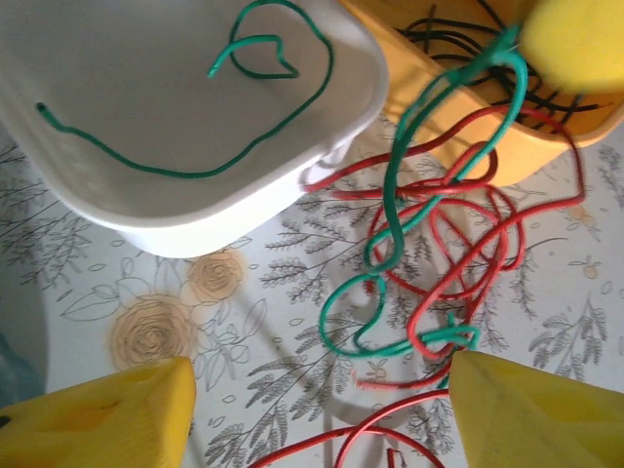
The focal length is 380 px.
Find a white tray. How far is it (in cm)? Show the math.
Location: (195, 229)
Edges: (6, 129), (366, 129)
Size in pixels = 366 - 6 = 360 px
Physical size ≈ 14.3 cm
Depth = focal length · physical size / size in pixels = 380 · 14.3 / 360 = 15.1 cm
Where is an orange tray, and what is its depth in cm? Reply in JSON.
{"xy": [402, 54], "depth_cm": 19.8}
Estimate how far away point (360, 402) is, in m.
0.18
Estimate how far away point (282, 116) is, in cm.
24.2
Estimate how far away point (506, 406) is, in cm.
6.7
